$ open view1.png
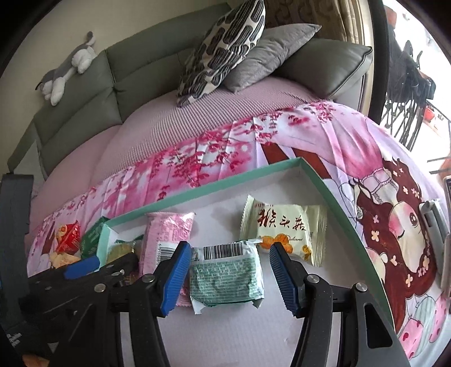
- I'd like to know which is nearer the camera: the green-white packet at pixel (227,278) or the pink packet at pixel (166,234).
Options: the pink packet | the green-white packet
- the green-white packet
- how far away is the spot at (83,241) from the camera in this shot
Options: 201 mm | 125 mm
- 201 mm
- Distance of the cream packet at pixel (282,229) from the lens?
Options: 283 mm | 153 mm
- 153 mm
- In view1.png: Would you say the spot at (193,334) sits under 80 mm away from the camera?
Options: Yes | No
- No
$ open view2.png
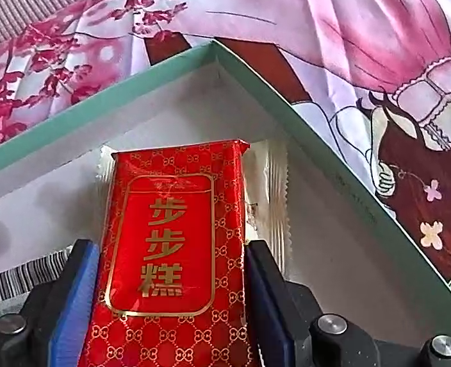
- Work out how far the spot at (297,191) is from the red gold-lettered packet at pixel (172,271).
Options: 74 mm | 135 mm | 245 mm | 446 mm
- 74 mm
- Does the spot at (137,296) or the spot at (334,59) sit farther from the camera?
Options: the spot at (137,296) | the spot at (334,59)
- the spot at (334,59)
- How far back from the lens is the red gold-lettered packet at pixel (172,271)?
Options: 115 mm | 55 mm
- 115 mm
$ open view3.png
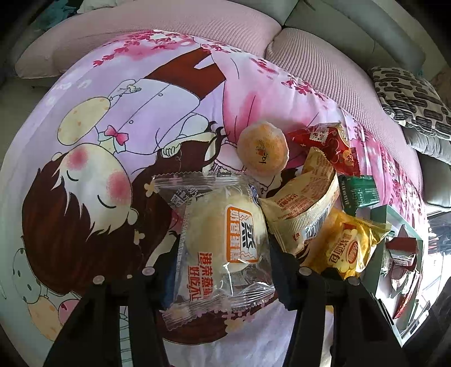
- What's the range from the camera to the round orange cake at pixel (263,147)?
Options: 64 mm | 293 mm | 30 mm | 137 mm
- 137 mm
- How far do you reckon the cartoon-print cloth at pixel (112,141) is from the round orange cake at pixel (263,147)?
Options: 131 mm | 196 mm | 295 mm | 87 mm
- 131 mm
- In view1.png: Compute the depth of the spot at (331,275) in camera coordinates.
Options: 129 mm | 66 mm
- 129 mm
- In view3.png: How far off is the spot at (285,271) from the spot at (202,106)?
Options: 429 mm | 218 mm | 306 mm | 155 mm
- 155 mm
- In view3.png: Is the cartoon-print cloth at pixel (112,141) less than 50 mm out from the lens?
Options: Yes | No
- No
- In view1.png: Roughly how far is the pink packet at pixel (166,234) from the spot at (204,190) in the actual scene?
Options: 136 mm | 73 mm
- 73 mm
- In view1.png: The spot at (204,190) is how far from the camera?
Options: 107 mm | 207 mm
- 207 mm
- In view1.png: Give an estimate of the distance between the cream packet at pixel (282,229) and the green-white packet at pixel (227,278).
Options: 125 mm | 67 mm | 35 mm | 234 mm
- 67 mm
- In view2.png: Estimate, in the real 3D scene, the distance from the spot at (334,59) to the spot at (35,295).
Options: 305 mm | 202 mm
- 202 mm
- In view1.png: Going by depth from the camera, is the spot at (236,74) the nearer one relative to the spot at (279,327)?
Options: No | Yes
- No
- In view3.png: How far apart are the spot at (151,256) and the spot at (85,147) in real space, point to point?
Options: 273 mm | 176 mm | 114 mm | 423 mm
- 114 mm
